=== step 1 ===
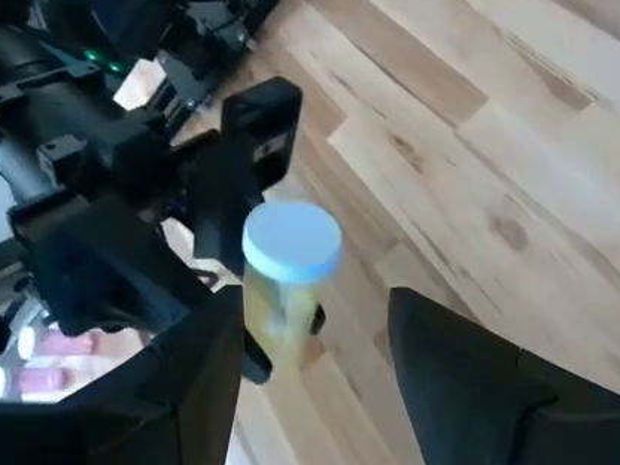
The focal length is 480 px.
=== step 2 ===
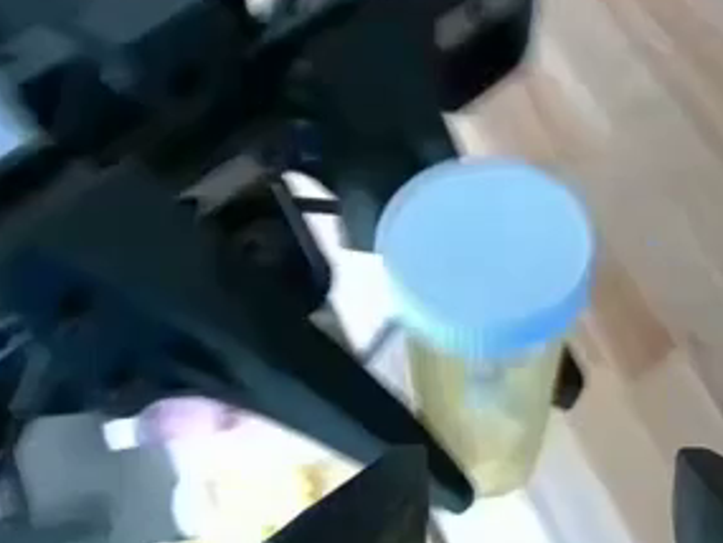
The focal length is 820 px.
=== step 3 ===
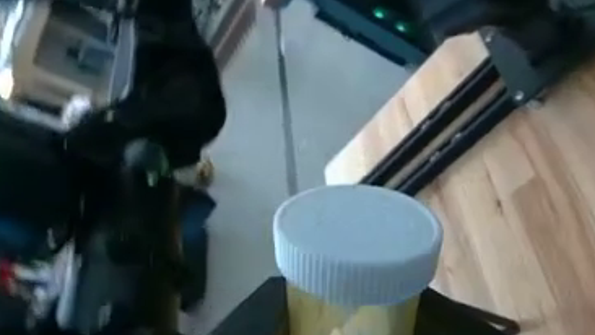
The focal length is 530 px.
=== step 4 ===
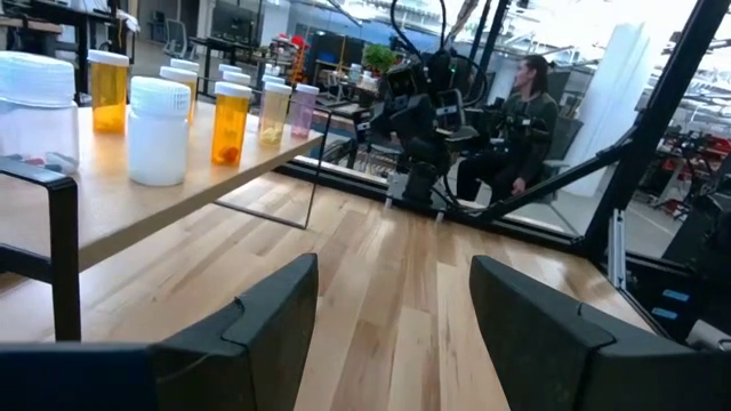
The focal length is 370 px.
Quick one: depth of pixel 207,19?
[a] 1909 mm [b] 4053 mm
[b] 4053 mm
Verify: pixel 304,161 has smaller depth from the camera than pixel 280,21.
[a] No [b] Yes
[b] Yes
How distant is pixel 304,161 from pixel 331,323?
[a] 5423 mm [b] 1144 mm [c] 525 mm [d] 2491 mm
[c] 525 mm
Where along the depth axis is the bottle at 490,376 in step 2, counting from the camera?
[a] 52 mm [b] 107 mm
[b] 107 mm
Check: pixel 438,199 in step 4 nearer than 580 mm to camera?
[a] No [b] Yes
[a] No
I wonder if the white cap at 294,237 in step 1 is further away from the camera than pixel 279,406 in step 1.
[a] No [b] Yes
[a] No
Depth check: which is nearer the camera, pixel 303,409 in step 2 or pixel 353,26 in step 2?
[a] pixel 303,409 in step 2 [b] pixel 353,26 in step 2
[a] pixel 303,409 in step 2
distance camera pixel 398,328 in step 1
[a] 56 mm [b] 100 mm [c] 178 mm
[b] 100 mm
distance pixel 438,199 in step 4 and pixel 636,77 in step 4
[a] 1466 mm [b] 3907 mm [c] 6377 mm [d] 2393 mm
[b] 3907 mm
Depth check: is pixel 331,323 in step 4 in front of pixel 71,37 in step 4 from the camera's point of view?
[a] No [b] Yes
[b] Yes
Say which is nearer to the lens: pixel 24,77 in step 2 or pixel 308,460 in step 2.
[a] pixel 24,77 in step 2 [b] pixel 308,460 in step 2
[a] pixel 24,77 in step 2
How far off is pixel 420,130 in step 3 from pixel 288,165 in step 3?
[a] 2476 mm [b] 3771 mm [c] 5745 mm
[a] 2476 mm
